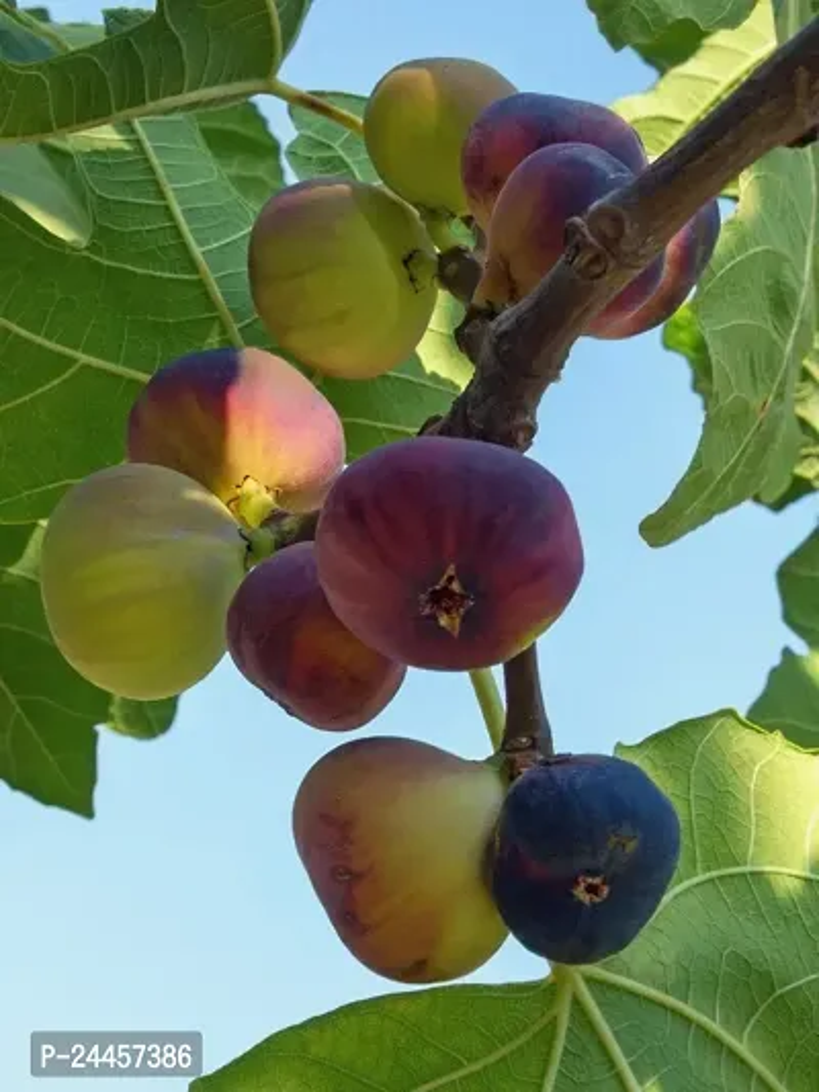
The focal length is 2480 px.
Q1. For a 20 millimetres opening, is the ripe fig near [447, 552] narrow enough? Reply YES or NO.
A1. NO.

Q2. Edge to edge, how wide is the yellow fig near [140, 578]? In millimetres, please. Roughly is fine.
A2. 42

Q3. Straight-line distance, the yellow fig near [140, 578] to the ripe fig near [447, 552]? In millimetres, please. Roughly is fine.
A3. 105

